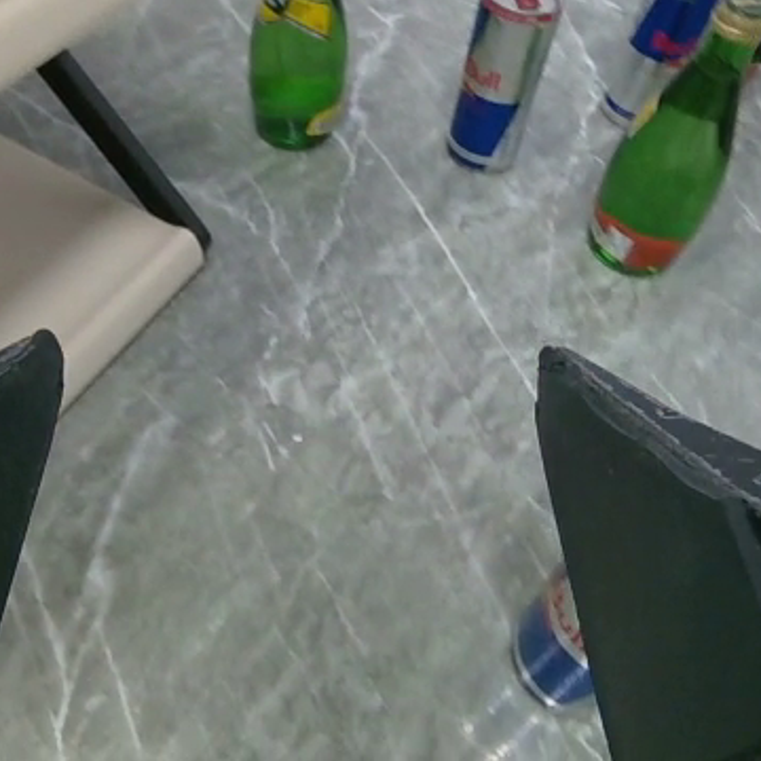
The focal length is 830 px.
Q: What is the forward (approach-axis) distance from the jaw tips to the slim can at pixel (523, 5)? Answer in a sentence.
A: Projected onto the approach axis, the distance from the fingertips to the slim can at pixel (523, 5) comes to 36.8 cm.
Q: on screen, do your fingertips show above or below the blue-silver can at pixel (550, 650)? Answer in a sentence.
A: In the shot, the fingertips are above the blue-silver can at pixel (550, 650).
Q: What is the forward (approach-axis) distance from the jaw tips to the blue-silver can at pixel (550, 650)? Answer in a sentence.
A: Projected onto the approach axis, the distance from the fingertips to the blue-silver can at pixel (550, 650) comes to 1.7 cm.
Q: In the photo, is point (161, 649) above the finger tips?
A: No.
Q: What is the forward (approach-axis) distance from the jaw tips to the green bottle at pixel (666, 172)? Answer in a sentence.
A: Projected onto the approach axis, the distance from the fingertips to the green bottle at pixel (666, 172) comes to 27.0 cm.
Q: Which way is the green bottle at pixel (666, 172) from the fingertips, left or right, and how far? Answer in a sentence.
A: The side-to-side move that centers the gripper on the green bottle at pixel (666, 172) is 20.0 cm right.
